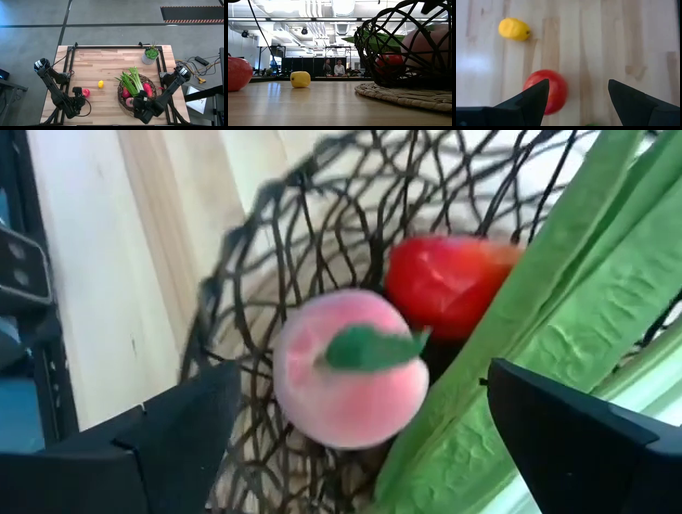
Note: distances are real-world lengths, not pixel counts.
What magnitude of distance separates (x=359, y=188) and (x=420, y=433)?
19.4cm

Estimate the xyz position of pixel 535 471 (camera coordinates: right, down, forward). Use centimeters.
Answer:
(4.7, 3.6, 8.5)

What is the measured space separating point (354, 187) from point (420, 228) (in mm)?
62

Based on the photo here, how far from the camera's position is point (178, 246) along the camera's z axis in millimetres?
251

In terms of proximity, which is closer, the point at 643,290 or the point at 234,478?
the point at 643,290

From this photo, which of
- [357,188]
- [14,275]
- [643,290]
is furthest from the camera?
[357,188]

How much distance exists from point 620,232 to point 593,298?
3.1cm

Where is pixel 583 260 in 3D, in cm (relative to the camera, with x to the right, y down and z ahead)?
(10.8, -2.7, 15.5)

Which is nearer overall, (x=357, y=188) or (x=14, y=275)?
(x=14, y=275)

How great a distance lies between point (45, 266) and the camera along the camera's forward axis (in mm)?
232

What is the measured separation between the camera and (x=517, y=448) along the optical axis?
0.301 ft

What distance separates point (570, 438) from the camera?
7.4 cm

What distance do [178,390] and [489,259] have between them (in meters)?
0.176

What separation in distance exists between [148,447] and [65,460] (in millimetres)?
17

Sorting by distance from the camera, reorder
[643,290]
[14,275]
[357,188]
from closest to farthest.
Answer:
1. [643,290]
2. [14,275]
3. [357,188]

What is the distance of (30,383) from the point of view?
217 mm

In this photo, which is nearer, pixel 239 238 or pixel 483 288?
pixel 483 288

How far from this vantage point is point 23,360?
22.1cm

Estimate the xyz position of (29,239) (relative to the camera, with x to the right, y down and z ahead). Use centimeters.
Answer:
(-20.3, -5.3, 22.5)

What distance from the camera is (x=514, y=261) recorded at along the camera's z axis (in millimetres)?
199

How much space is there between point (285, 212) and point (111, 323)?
14.3 centimetres

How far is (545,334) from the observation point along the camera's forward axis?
15.5 centimetres

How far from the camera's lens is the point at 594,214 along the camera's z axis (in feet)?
0.509
